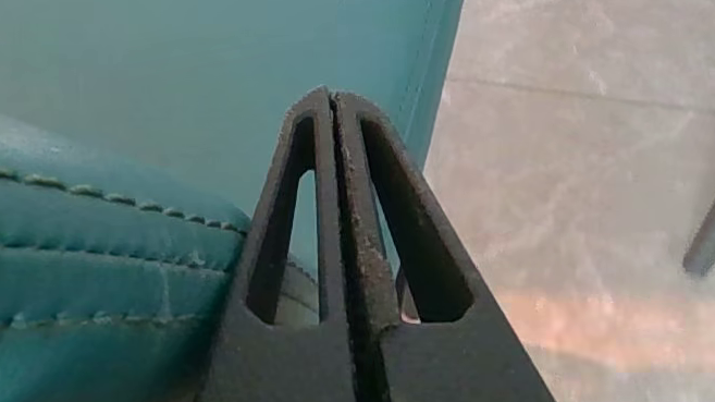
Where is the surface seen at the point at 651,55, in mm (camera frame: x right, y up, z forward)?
(526, 266, 1302)

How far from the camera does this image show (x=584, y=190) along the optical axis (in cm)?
108.3

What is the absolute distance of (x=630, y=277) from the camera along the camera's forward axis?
0.983 meters

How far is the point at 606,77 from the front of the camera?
4.125 feet

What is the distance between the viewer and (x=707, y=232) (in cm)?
91.9

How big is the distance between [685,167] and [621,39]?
32.4 centimetres

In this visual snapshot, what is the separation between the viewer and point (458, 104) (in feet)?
3.928

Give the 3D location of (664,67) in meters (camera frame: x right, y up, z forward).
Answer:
(0.538, 0.240, 1.279)

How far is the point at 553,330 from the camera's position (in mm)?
923

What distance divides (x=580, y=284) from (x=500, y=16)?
616 mm

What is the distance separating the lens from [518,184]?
1085 mm

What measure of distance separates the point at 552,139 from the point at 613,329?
341mm

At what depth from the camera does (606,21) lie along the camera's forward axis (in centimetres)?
136.5

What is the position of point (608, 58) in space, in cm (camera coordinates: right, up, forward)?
(44.8, 25.9, 129.0)

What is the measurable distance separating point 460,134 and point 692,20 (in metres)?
0.570

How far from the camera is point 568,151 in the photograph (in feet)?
3.719
